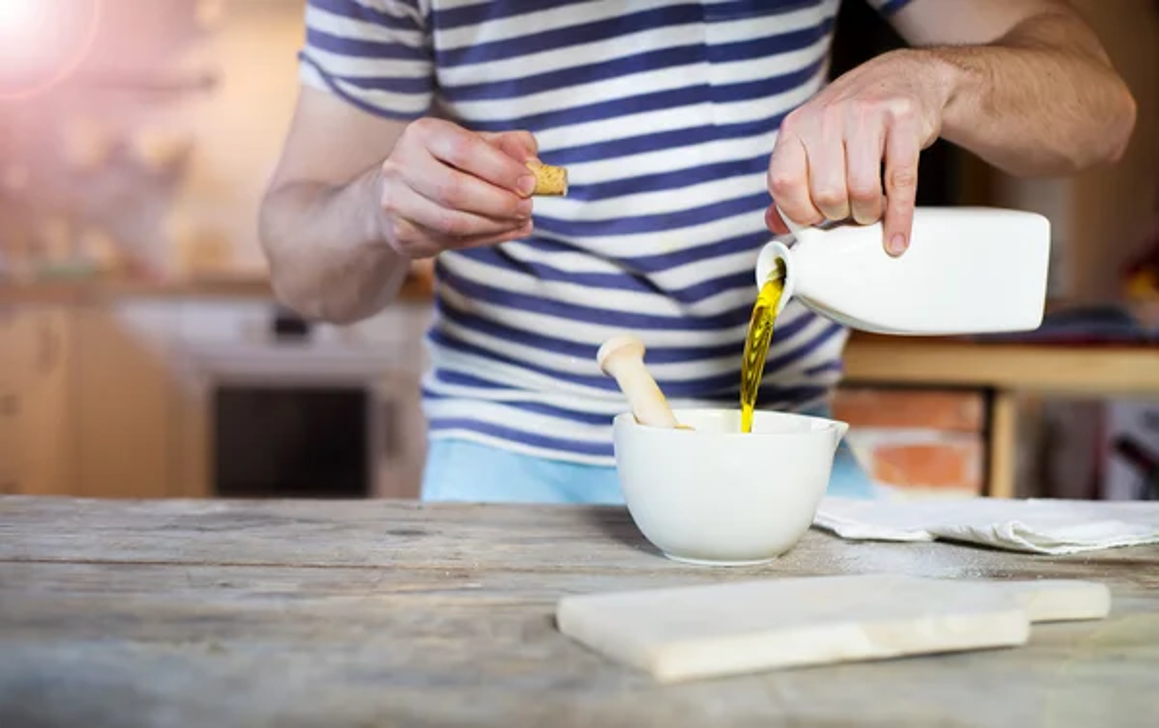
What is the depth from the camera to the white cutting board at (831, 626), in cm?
61.5
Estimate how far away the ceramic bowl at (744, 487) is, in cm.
78.8
